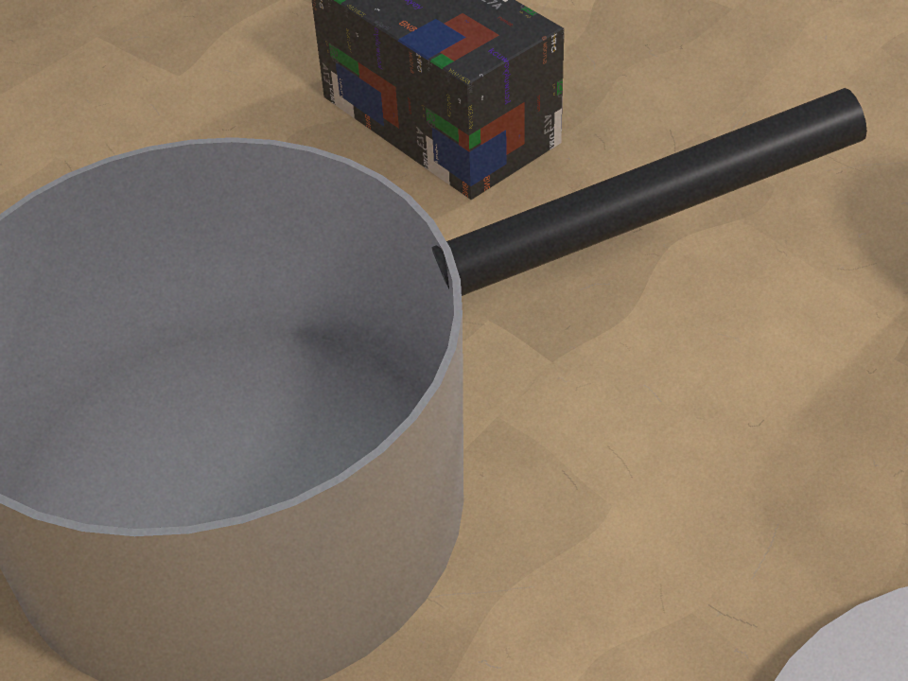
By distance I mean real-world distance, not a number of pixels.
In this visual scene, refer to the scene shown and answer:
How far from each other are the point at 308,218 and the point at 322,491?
0.586 ft

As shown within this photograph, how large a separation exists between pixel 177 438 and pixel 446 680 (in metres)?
0.168

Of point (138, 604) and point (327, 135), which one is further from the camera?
point (327, 135)

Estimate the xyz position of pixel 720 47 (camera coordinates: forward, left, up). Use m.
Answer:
(0.806, -0.153, 0.168)

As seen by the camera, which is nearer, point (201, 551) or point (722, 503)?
point (201, 551)

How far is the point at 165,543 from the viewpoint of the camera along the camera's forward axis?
45.0 cm

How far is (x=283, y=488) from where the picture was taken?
0.596 meters

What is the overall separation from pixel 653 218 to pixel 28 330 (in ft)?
0.863

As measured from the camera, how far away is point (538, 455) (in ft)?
1.998

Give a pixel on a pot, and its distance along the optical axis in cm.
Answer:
(268, 386), 63.6 cm

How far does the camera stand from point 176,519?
1.927 feet

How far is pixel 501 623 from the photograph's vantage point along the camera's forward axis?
0.553m

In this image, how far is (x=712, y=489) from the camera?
593 millimetres

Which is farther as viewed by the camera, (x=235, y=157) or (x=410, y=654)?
(x=235, y=157)

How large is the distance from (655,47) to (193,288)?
0.325 meters

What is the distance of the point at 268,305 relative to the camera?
64.7 cm

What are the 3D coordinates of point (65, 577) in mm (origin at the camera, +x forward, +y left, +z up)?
(478, 132, -81)

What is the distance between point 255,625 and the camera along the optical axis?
19.50 inches
